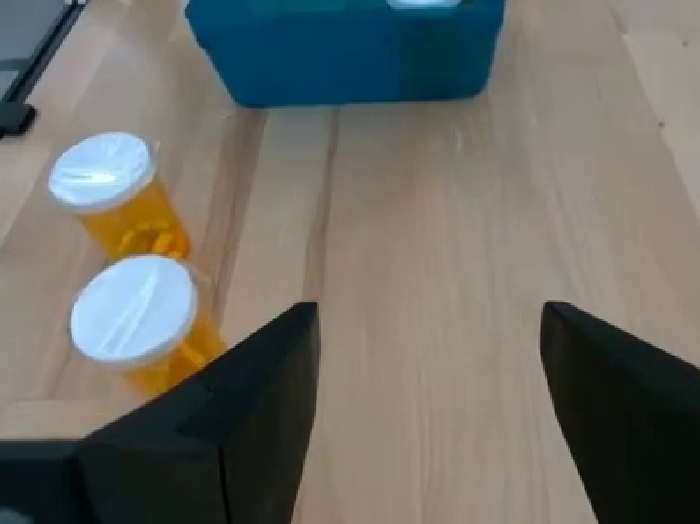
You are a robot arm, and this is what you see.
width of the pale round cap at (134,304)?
4.5 centimeters
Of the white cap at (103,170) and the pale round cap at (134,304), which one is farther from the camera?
The white cap
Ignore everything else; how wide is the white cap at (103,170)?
4.5 centimeters
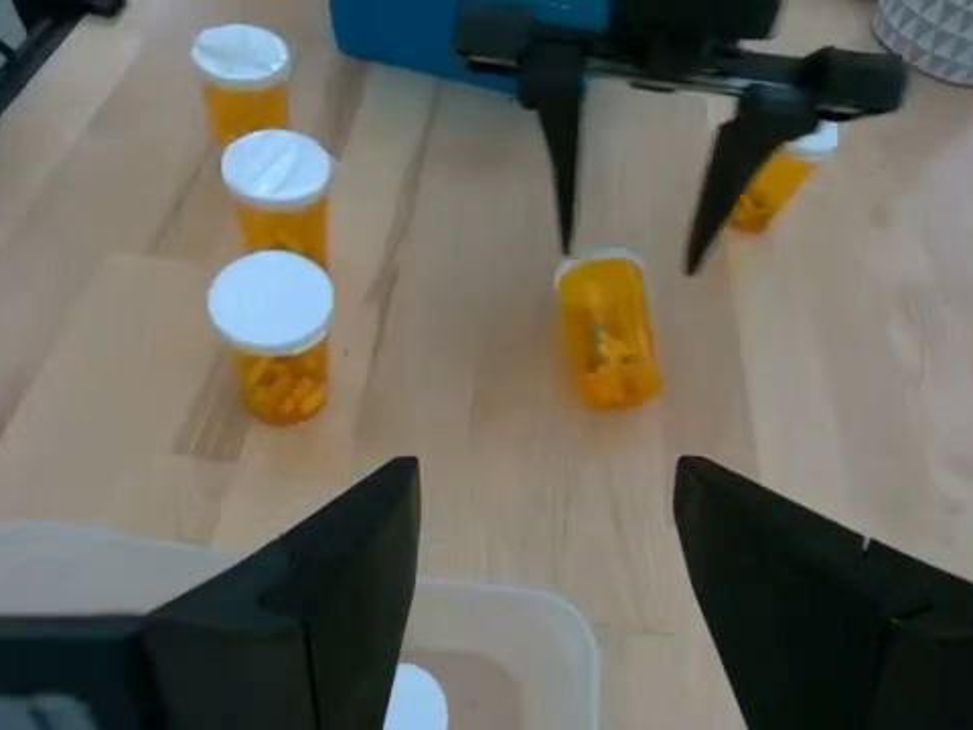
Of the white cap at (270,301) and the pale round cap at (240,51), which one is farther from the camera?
The pale round cap
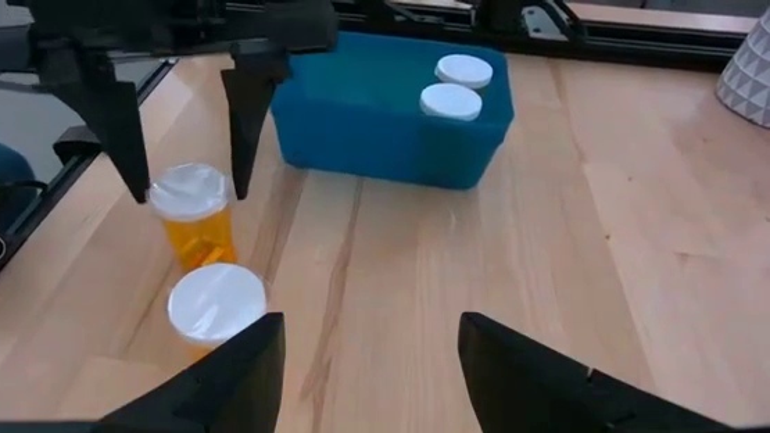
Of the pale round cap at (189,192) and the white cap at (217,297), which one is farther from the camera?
The pale round cap
